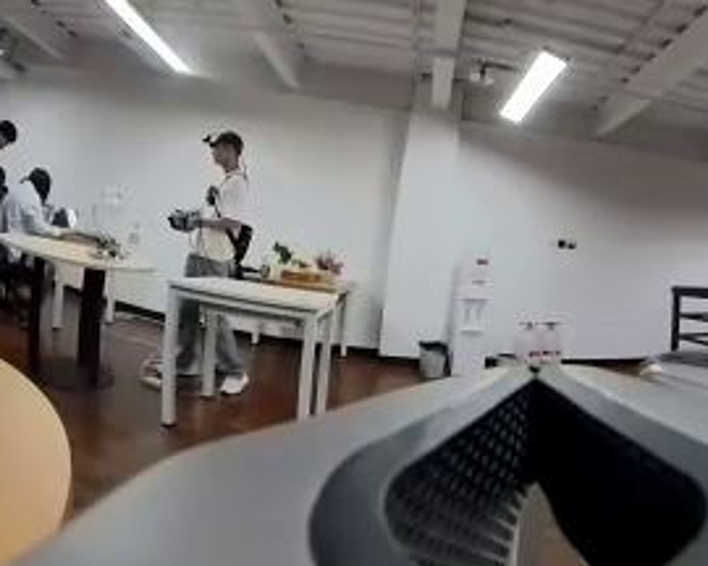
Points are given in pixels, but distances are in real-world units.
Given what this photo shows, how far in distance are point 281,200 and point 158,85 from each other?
1.949 m

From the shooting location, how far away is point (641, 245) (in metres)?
3.540

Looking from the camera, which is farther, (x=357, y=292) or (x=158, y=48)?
(x=357, y=292)

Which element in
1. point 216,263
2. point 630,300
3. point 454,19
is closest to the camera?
point 454,19

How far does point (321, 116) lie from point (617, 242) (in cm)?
346.5

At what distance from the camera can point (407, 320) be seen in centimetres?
386.9

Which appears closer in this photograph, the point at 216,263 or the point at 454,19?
the point at 454,19

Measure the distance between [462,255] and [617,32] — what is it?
2522mm

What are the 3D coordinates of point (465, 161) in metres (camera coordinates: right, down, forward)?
(1.066, -1.205, 3.728)

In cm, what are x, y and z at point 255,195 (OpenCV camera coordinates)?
(-100.9, -83.9, 412.4)

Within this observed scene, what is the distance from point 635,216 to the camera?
3.518m

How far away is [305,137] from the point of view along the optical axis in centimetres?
402.0

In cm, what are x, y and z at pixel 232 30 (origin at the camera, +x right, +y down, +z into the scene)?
(-136.1, -231.8, 353.6)

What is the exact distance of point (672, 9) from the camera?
162.6cm

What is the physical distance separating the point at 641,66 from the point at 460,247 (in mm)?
2476

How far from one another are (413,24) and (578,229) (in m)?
2.650

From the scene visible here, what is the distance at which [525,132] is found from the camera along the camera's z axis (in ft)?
11.881

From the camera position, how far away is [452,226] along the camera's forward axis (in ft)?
12.399

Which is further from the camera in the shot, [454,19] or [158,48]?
[158,48]

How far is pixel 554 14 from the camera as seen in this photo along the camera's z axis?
2158 mm

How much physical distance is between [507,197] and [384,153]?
135.2 centimetres

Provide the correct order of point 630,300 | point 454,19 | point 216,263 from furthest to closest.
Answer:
point 630,300
point 216,263
point 454,19

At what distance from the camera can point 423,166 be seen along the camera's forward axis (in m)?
3.736
